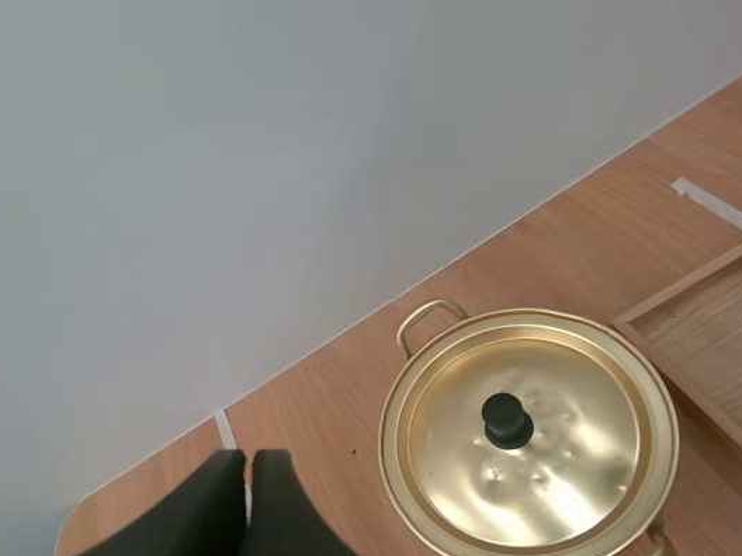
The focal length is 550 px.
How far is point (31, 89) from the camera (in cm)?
30.1
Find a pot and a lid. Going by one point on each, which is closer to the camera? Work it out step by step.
Pot: pixel (637, 523), depth ~ 26.9 cm
Lid: pixel (558, 472), depth ~ 30.1 cm
Comparison: 26.9 < 30.1
Answer: pot
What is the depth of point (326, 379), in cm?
50.6
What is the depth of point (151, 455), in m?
0.557
